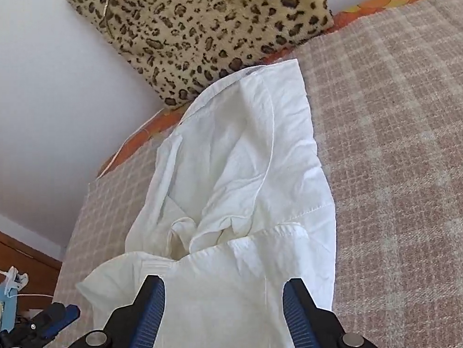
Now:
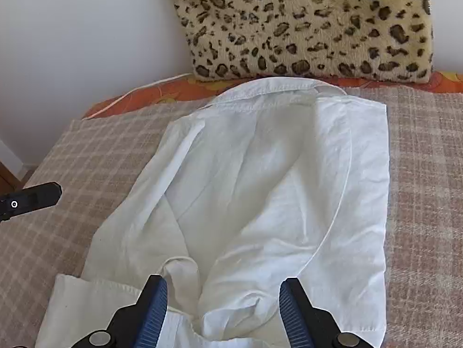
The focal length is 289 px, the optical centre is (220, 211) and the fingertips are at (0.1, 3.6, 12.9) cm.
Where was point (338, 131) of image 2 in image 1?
[260, 94]
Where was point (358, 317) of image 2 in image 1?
[306, 204]
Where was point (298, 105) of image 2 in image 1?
[238, 92]
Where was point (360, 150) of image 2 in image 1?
[278, 98]
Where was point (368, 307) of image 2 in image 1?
[311, 194]
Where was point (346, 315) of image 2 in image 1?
[297, 205]
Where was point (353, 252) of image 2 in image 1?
[290, 165]
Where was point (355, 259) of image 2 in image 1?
[293, 168]
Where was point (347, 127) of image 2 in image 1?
[265, 88]
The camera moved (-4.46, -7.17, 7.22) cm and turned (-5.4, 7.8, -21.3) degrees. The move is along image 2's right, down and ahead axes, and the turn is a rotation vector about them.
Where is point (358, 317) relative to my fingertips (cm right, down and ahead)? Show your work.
Same point in image 1: (306, 204)
Lens distortion: too large to triangulate
Estimated depth ~ 15.3 cm
Right of the camera ~ 8.4 cm
Down from the camera ~ 6.5 cm
Offset = (right, down, depth) - fingertips = (8.4, 6.5, 15.3) - (0.1, 3.6, 12.9) = (8.3, 2.9, 2.4) cm
Would closing now pinch that exact spot? no
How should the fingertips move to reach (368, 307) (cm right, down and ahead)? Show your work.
Same point in image 1: (311, 194)
Lens distortion: too large to triangulate
Estimated depth ~ 15.3 cm
Right of the camera ~ 9.1 cm
Down from the camera ~ 5.9 cm
Offset = (right, down, depth) - fingertips = (9.1, 5.9, 15.3) - (0.1, 3.6, 12.9) = (9.0, 2.3, 2.4) cm
Would closing now pinch that exact spot? no
